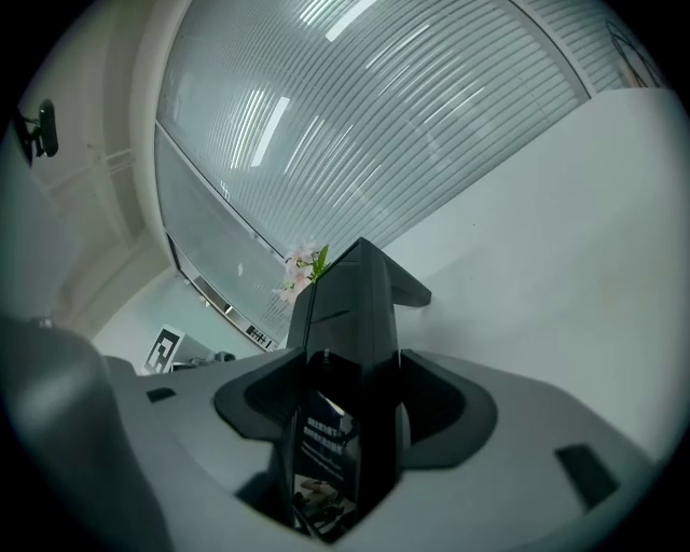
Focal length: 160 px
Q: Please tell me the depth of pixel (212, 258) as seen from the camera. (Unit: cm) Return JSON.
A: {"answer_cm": 87.4}
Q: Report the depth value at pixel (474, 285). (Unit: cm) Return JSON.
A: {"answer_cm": 12.4}
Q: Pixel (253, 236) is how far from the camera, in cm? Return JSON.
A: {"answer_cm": 62.6}
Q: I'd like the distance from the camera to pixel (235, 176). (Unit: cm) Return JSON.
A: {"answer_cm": 49.8}
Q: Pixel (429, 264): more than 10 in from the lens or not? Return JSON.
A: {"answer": false}
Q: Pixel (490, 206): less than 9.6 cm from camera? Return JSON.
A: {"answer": false}
